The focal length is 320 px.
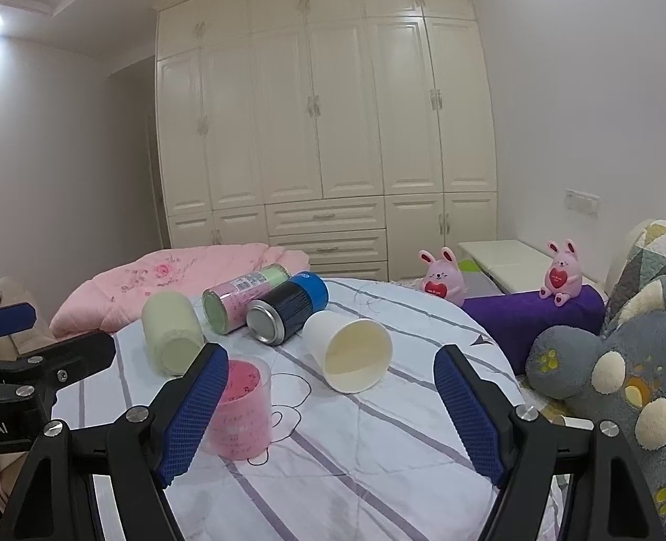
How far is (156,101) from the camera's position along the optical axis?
193.6 centimetres

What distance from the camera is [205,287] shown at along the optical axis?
113.0 cm

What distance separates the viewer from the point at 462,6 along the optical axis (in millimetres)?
1569

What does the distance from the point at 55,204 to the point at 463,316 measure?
9.606ft

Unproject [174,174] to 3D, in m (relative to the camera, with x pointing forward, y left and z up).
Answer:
(2.102, 1.160, 0.699)

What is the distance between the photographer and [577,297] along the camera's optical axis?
0.676m

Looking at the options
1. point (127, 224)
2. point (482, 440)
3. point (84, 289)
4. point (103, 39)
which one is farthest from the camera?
point (127, 224)

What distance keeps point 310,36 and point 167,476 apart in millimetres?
2325

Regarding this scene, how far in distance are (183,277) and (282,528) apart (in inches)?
48.56

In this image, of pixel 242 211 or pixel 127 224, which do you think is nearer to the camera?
pixel 242 211

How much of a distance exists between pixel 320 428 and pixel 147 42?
3555 mm

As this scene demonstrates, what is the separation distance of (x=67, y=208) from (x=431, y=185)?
2.909 m

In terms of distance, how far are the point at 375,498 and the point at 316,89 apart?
2150 millimetres

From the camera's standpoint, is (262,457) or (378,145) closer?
(262,457)

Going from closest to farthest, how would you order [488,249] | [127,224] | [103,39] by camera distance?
1. [488,249]
2. [103,39]
3. [127,224]

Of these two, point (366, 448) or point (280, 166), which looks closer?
point (366, 448)

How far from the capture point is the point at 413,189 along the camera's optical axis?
6.635 feet

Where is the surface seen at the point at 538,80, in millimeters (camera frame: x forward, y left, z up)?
(1164, -1028, 941)

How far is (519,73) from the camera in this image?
4.320 feet

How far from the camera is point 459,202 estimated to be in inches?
79.57

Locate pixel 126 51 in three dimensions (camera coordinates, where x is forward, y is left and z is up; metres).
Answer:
(2.207, 2.093, 2.216)

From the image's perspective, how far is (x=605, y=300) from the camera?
0.654 m

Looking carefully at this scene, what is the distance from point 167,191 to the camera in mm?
2144
